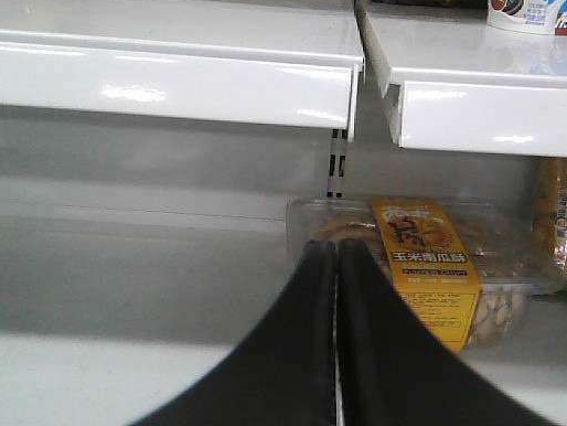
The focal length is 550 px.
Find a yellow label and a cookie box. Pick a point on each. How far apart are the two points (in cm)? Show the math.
Yellow label: at (436, 277), depth: about 45.3 cm
Cookie box: at (516, 270), depth: about 47.7 cm
Gap across the image: about 7.4 cm
Depth gap = 47.7 - 45.3 = 2.4 cm
Total distance = sqrt(gap across the image^2 + depth gap^2) = sqrt(7.4^2 + 2.4^2) = 7.8 cm
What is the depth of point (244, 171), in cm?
65.8
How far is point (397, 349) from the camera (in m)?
0.076
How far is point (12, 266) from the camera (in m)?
0.585
